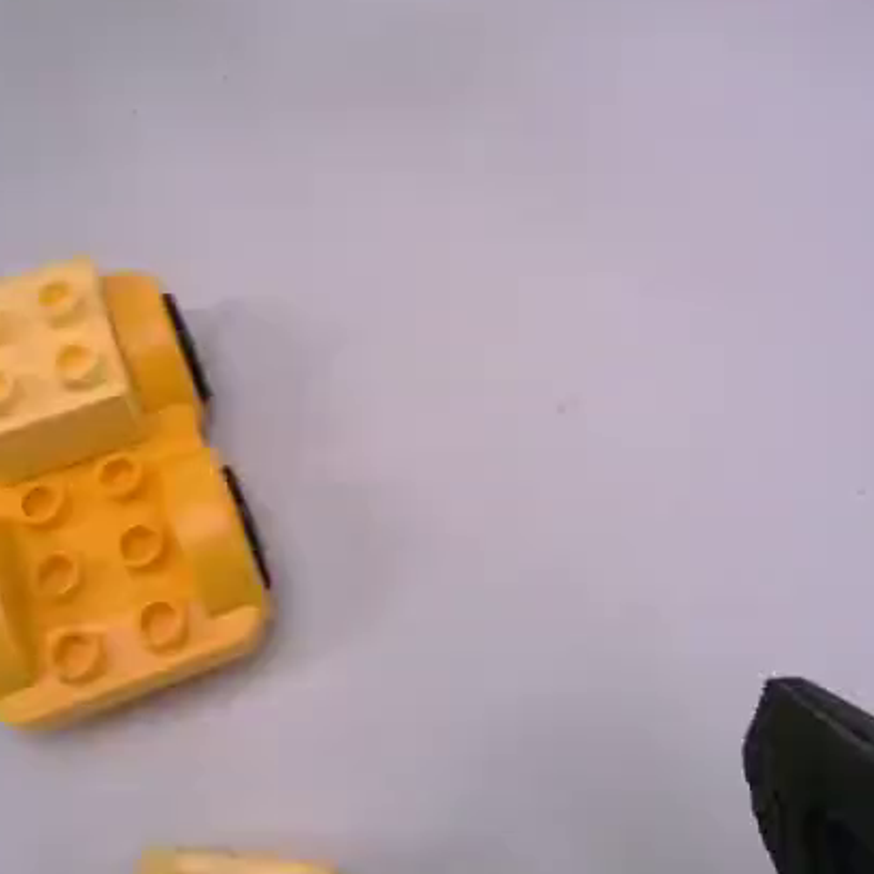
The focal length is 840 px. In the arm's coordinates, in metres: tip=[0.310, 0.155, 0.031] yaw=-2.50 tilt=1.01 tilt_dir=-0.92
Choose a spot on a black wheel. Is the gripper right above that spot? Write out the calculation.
Black wheel: pixel (172, 307)
Where the gripper would land: (365, 816)
Error right in the image: about -0.040 m
Error up in the image: about 0.101 m
Image right, in the arm's axes = (cos(yaw), sin(yaw)) = (cos(-2.50), sin(-2.50)) = (-0.801, -0.598)
Image up, in the arm's axes = (-sin(yaw), cos(yaw)) = (0.598, -0.801)
Move = error right * image right + error up * image up = -0.040 * (-0.801, -0.598) + 0.101 * (0.598, -0.801) = (0.092, -0.057) m
New position = tip + move = (0.310, 0.155) + (0.092, -0.057) = (0.402, 0.098) m
Distance to move = sqrt(0.092^2 + (-0.057)^2) = 0.108 m
Lined up (within 0.02 m)? 0.108 >= 0.02, so no
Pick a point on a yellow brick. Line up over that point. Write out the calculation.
Yellow brick: pixel (39, 386)
Where the gripper would land: (365, 816)
Error right in the image: about -0.060 m
Error up in the image: about 0.070 m
Image right, in the arm's axes = (cos(yaw), sin(yaw)) = (cos(-2.50), sin(-2.50)) = (-0.801, -0.598)
Image up, in the arm's axes = (-sin(yaw), cos(yaw)) = (0.598, -0.801)
Move = error right * image right + error up * image up = -0.060 * (-0.801, -0.598) + 0.070 * (0.598, -0.801) = (0.090, -0.020) m
New position = tip + move = (0.310, 0.155) + (0.090, -0.020) = (0.400, 0.135) m
Distance to move = sqrt(0.090^2 + (-0.020)^2) = 0.092 m
Lined up before the move (within 0.02 m)? 0.092 >= 0.02, so no
